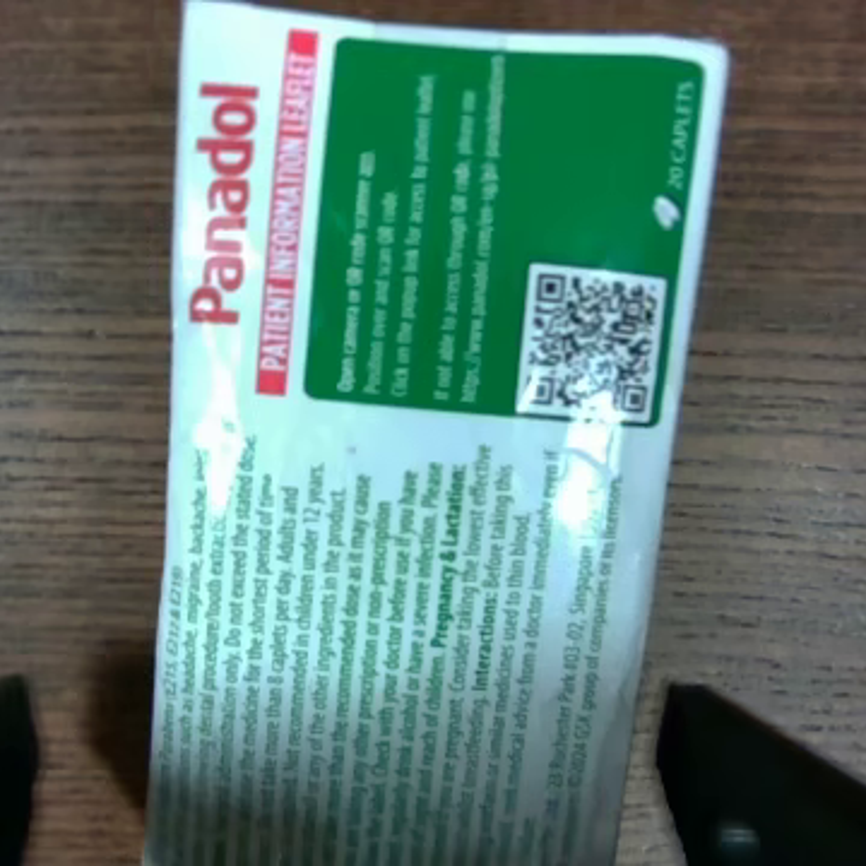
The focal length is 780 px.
Q1. to reach the packet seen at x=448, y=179 the gripper should move how much each direction in its frame
A) right: 0.8 centimeters, down: 6.2 centimeters and forward: 0.3 centimeters B) right: 0.8 centimeters, up: 6.2 centimeters and forward: 0.3 centimeters
A1. B) right: 0.8 centimeters, up: 6.2 centimeters and forward: 0.3 centimeters

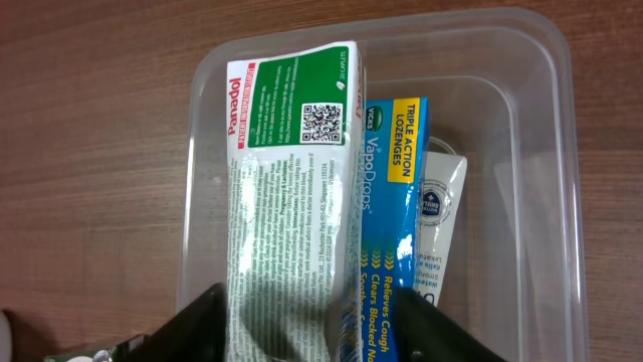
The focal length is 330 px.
Q2. to reach the packet seen at x=295, y=104 the gripper should move how much each direction in its frame
A) left: 0.7 centimeters, up: 4.9 centimeters and forward: 3.5 centimeters B) left: 0.7 centimeters, down: 4.9 centimeters and forward: 3.5 centimeters
A2. A) left: 0.7 centimeters, up: 4.9 centimeters and forward: 3.5 centimeters

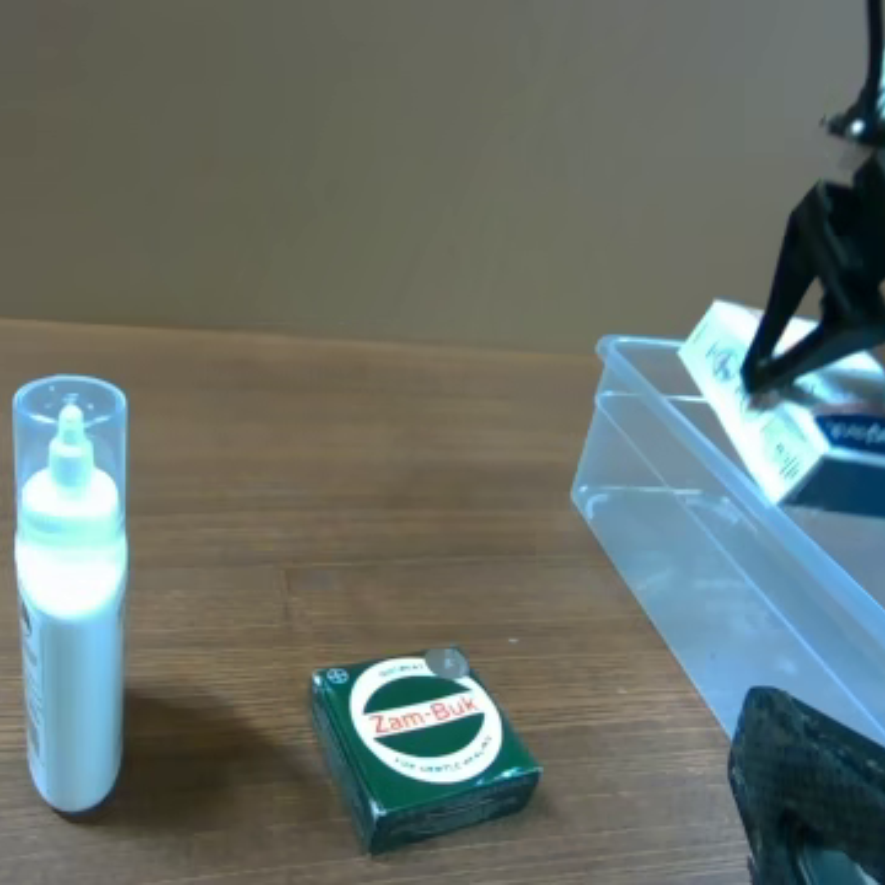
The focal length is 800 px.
Q3. to reach the green Zam-Buk box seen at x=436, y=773 the gripper should move how much each direction in its frame
A) left: 2.8 centimeters, down: 14.5 centimeters and forward: 12.1 centimeters B) right: 2.8 centimeters, down: 14.5 centimeters and forward: 12.1 centimeters C) right: 2.8 centimeters, up: 14.5 centimeters and forward: 12.1 centimeters D) left: 2.8 centimeters, up: 14.5 centimeters and forward: 12.1 centimeters
A3. B) right: 2.8 centimeters, down: 14.5 centimeters and forward: 12.1 centimeters

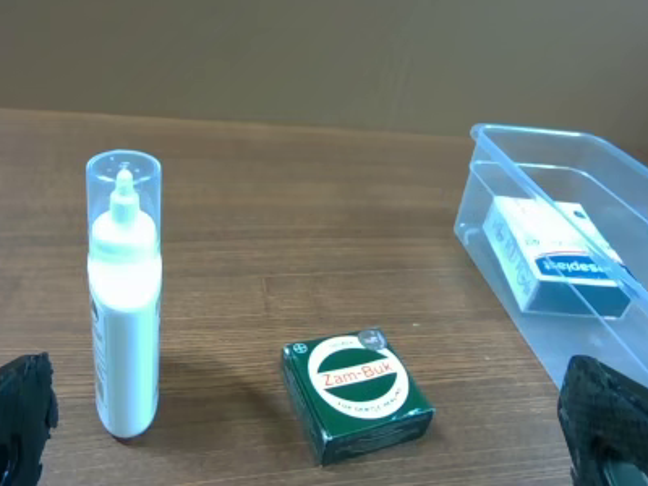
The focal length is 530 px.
Q4. to reach the green Zam-Buk box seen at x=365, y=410 the gripper should move how much each direction in its frame
A) right: 2.8 centimeters, down: 14.4 centimeters and forward: 12.2 centimeters B) left: 2.8 centimeters, down: 14.4 centimeters and forward: 12.2 centimeters C) right: 2.8 centimeters, up: 14.4 centimeters and forward: 12.2 centimeters D) left: 2.8 centimeters, up: 14.4 centimeters and forward: 12.2 centimeters
A4. A) right: 2.8 centimeters, down: 14.4 centimeters and forward: 12.2 centimeters

